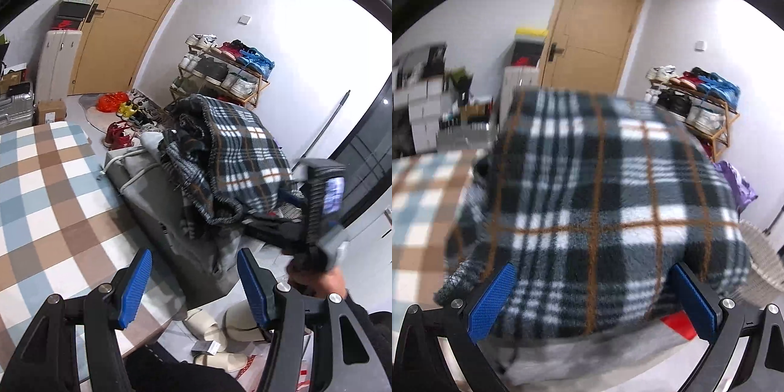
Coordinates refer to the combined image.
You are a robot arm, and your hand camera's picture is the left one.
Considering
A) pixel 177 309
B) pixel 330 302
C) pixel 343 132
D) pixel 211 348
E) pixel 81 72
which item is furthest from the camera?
pixel 81 72

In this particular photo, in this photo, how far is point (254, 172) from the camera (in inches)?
9.82

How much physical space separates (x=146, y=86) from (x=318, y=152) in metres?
1.871

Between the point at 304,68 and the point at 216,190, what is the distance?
51.28 inches

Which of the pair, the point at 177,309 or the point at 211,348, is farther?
the point at 211,348

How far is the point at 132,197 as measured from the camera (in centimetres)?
28.4

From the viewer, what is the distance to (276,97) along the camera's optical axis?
1.076 meters

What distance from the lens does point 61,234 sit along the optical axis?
252 millimetres

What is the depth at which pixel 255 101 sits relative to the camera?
44.26 inches

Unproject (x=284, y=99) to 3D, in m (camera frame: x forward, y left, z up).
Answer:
(1.041, -0.609, 0.677)

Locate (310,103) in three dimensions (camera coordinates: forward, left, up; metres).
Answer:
(0.943, -0.758, 0.626)

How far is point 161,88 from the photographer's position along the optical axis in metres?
1.691

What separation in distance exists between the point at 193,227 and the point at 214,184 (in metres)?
0.073

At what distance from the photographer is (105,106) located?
53.67 inches

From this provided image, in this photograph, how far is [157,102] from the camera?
1.771m

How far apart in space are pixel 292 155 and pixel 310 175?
3.890 feet

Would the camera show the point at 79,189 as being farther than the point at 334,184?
Yes
